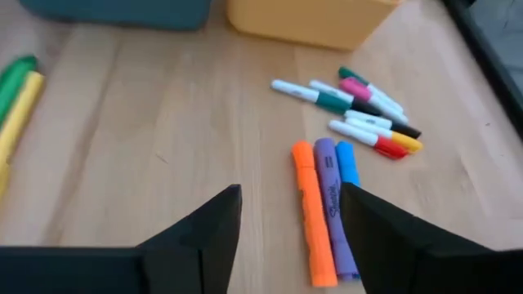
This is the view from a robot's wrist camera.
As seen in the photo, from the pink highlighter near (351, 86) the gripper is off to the left.
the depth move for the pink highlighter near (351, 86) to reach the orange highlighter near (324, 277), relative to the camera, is closer
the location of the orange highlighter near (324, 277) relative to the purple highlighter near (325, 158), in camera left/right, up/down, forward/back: 0.5 inches to the left, 3.2 inches down and 1.9 inches back
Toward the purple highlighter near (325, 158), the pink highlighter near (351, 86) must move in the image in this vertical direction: down.
